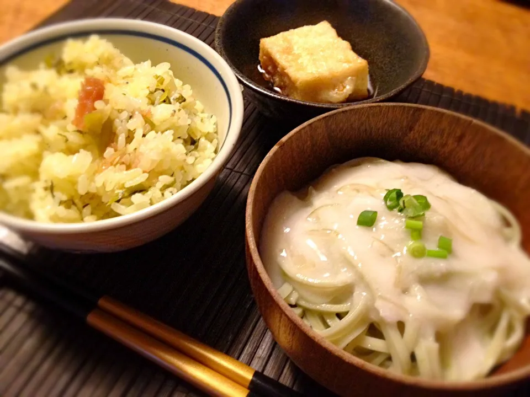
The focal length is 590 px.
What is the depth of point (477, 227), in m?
0.21
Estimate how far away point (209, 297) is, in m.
0.23
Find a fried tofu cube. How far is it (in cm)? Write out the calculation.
Position in the image: (314, 65)
Opposite edges: (259, 47), (367, 81)
Span in the image = sqrt((367 - 259)**2 + (81 - 47)**2) = 113 px
Physical span ~ 5.3 cm
Distance from the camera = focal length * physical span / span in the image = 590 * 5.3 / 113 = 27.7 cm
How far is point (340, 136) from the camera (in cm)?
23.1
